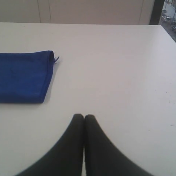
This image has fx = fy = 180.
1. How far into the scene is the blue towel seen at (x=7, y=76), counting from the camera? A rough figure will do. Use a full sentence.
The blue towel seen at (x=7, y=76) is at a depth of 16 inches.
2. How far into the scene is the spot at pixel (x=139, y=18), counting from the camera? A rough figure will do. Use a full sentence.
The spot at pixel (x=139, y=18) is at a depth of 31 inches.
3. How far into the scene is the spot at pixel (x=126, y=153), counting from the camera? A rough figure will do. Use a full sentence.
The spot at pixel (x=126, y=153) is at a depth of 11 inches.
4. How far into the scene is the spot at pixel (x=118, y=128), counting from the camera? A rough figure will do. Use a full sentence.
The spot at pixel (x=118, y=128) is at a depth of 13 inches.
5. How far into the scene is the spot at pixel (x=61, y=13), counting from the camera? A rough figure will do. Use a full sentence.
The spot at pixel (x=61, y=13) is at a depth of 30 inches.
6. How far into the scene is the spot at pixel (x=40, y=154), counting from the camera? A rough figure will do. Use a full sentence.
The spot at pixel (x=40, y=154) is at a depth of 11 inches.
